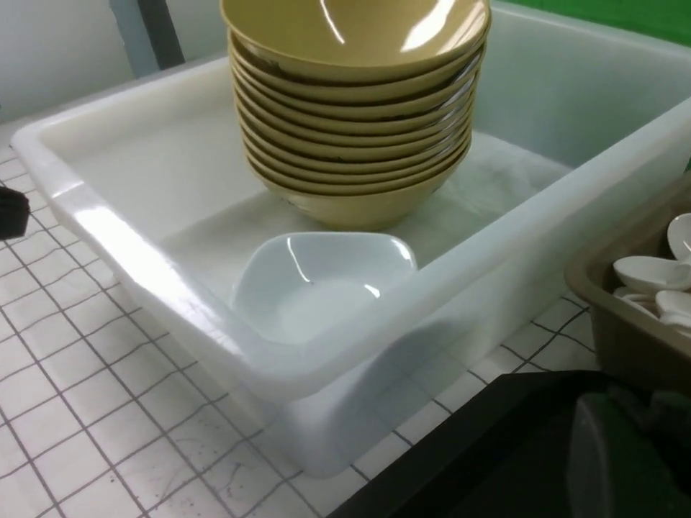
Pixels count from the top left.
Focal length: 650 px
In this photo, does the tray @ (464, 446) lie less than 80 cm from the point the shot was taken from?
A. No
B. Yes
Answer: B
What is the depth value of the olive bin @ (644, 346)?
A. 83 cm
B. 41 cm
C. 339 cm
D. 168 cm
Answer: B
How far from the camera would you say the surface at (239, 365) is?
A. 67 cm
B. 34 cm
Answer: B
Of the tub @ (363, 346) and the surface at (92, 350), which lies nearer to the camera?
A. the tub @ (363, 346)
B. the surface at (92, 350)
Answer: A
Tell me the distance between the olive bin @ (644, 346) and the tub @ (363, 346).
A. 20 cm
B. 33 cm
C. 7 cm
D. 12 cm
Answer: A
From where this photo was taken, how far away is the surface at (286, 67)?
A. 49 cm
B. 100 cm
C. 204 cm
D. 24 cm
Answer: A
